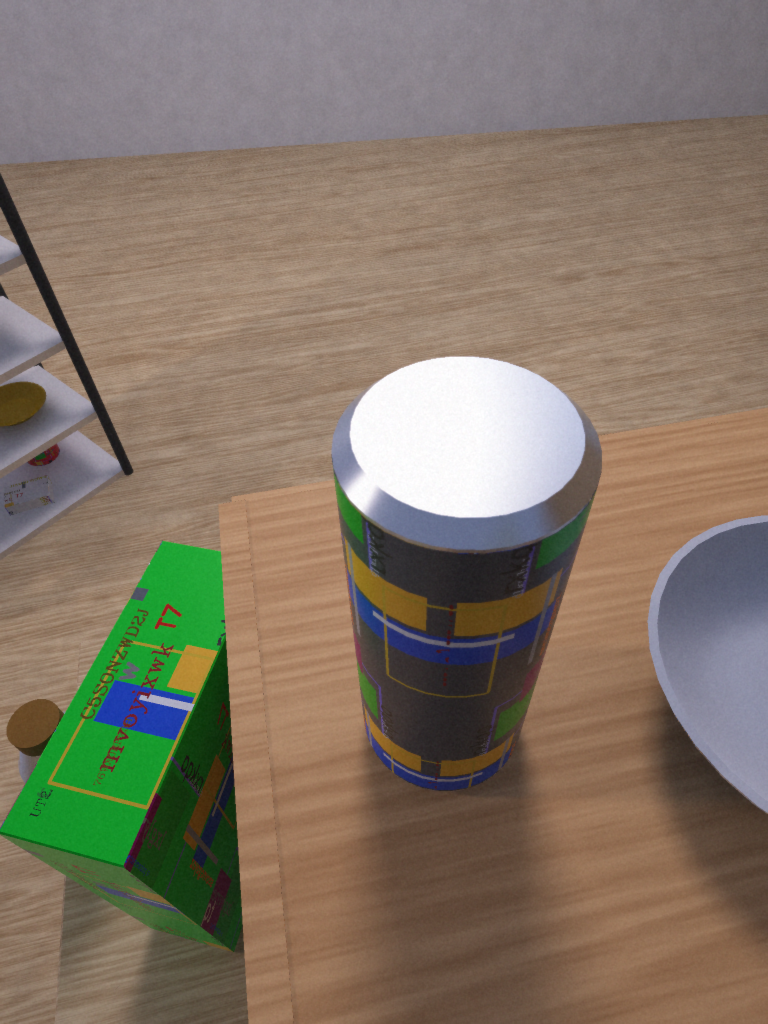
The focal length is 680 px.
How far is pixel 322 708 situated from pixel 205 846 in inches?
6.99

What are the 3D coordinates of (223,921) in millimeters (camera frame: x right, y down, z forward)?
(-97, 246, 409)

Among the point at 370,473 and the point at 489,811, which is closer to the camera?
the point at 370,473

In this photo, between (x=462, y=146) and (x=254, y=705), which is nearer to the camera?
(x=254, y=705)

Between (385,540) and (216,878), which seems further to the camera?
(216,878)

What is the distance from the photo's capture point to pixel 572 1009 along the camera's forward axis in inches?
7.11

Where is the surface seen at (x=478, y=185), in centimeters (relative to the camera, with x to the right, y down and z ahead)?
(34.4, -119.0, 247.9)

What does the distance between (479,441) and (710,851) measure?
15.9 centimetres

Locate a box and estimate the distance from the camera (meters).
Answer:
[148,762], 0.299 meters

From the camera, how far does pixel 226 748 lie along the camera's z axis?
365 millimetres

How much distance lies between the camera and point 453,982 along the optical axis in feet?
0.607

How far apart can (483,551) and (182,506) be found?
146.9 centimetres

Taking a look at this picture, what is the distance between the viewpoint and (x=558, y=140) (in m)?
2.713

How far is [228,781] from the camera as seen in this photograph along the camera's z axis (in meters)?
0.377

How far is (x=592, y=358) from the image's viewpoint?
71.25 inches

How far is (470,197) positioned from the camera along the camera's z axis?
2.420 meters

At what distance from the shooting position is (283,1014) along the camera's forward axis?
0.181 metres

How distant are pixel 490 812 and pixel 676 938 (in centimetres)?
5.9
